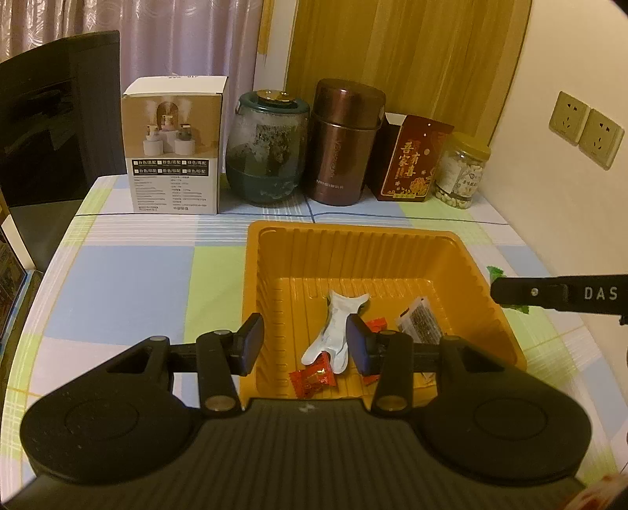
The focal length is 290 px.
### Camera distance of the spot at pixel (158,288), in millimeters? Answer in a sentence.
The spot at pixel (158,288) has a depth from the camera of 304 mm.

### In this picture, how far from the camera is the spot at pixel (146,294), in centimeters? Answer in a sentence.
The camera is separated from the spot at pixel (146,294) by 29.4 cm.

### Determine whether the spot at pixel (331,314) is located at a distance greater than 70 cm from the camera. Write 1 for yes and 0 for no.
0

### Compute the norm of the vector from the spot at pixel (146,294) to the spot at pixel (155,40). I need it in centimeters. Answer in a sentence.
The vector from the spot at pixel (146,294) to the spot at pixel (155,40) has a length of 121.1 cm.

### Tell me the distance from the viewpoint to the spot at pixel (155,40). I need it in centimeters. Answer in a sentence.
The z-distance from the camera to the spot at pixel (155,40) is 89.4 cm.

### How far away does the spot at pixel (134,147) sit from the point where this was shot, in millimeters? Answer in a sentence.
From the viewpoint of this photo, the spot at pixel (134,147) is 321 mm away.

